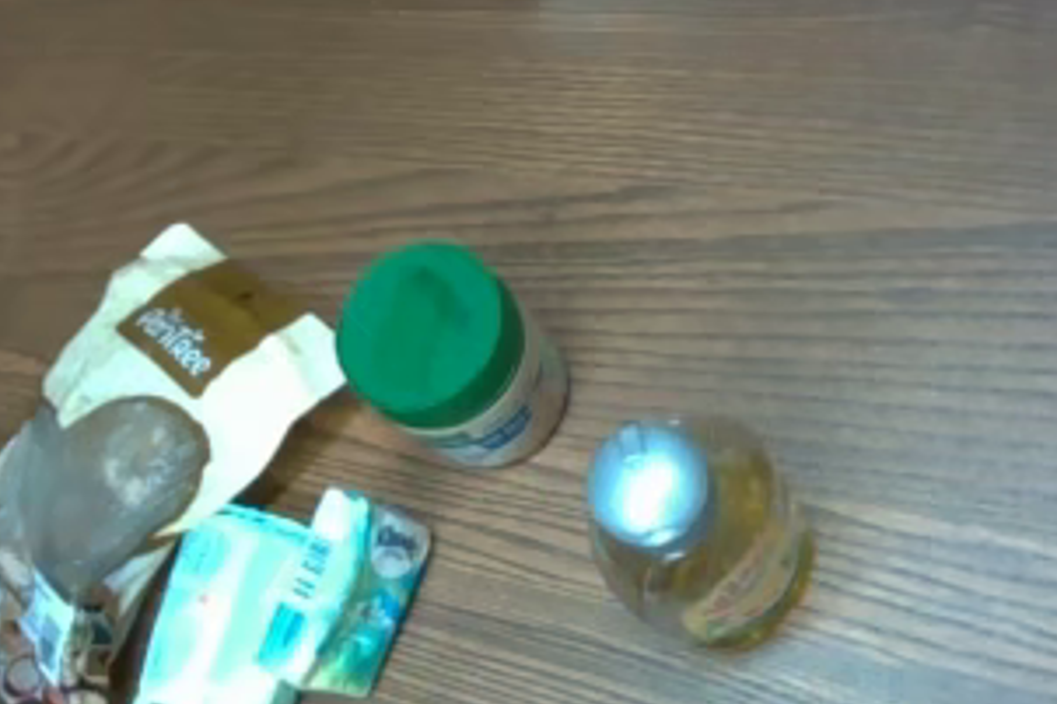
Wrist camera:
- Looking at the bottle at (456, 369), how wide is it (mm)? Tell me briefly.
- Around 62 mm, I'd say.
- Actual length of the bottle at (456, 369), please. Measure in mm. Tell me briefly.
- 100 mm, roughly.
- Which object, the bottle at (456, 369) or the snack pouch at (190, 369), has more distance to the camera? Tell me briefly.
- I think the snack pouch.
- Could you tell me how far apart the bottle at (456, 369) and the snack pouch at (190, 369) really are (mm)? Tell me briefly.
- My estimate is 156 mm.
